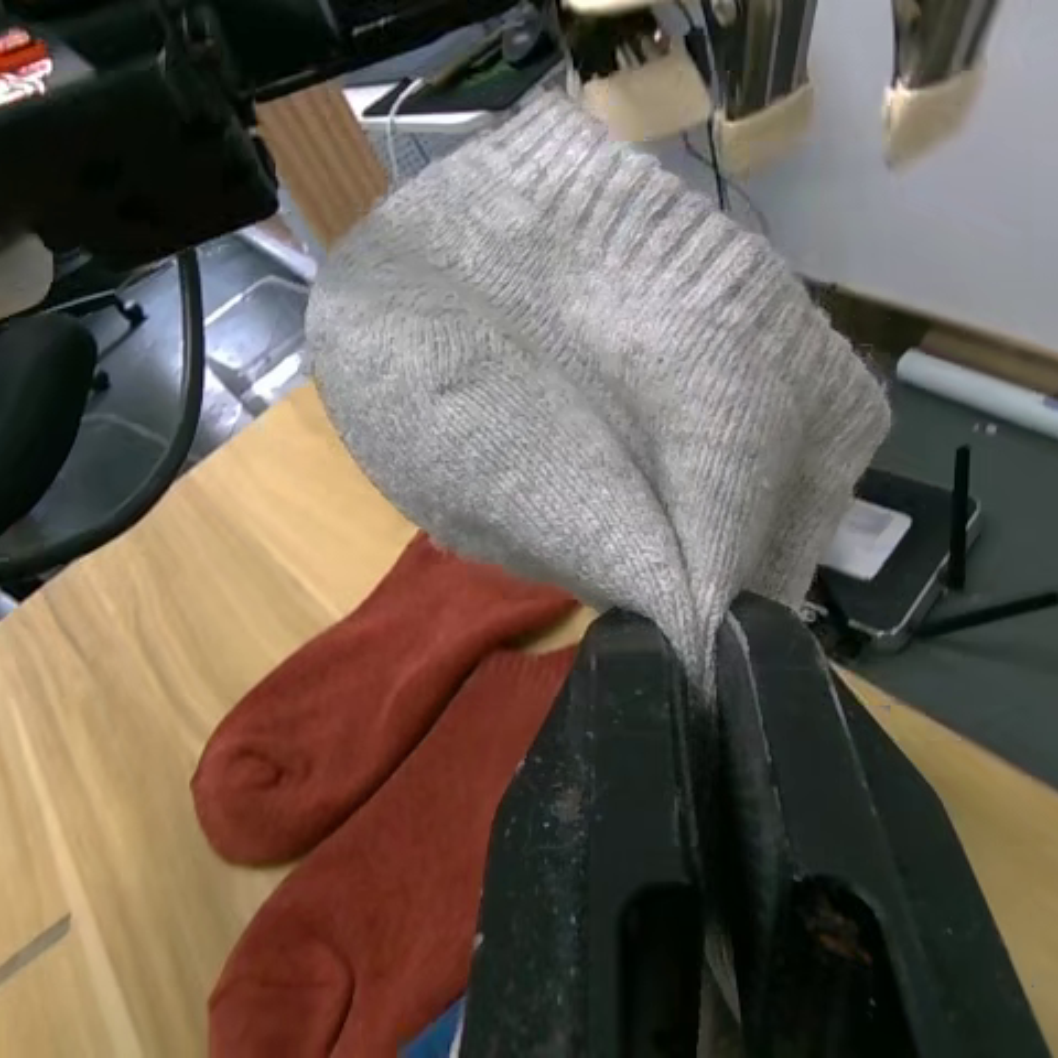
In this wrist-camera shot, is the rust-red sock located at 303,750 to the right or the left of the light grey sock located at 580,373? Answer in JSON.
=> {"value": "left"}
Is the light grey sock located at 580,373 too wide to fit in the gripper, which opens to 10 centimetres? Answer in JSON.
=> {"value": false}
In the image, should the rust-red sock located at 303,750 move up or down to reach the light grey sock located at 580,373? Answer in JSON.
=> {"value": "up"}
From where the camera sits, is the rust-red sock located at 303,750 farther or closer than the light grey sock located at 580,373? Answer in JSON.
=> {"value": "farther"}
